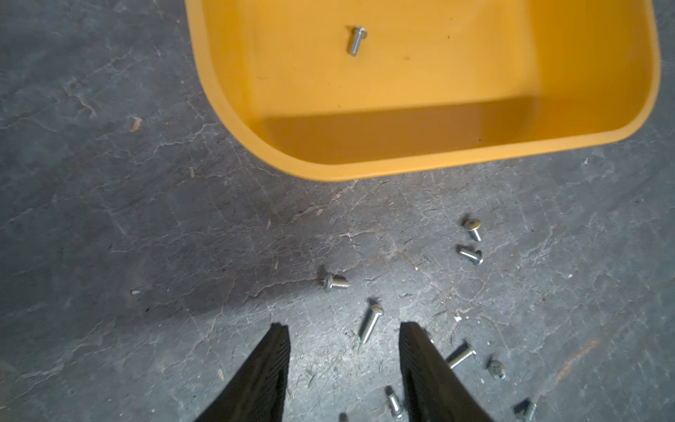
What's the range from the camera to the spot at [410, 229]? The z-distance from the camera to the spot at [410, 229] is 0.168 meters.
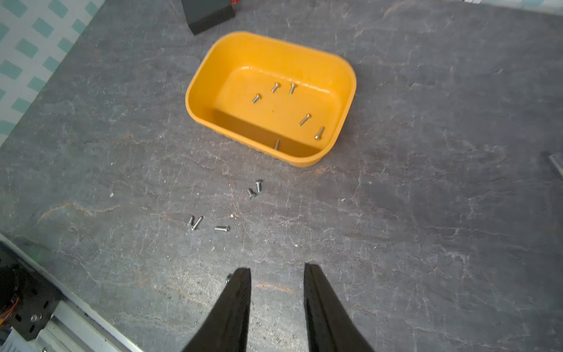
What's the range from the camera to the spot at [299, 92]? The z-distance from the camera to the spot at [299, 92] is 0.358 meters.
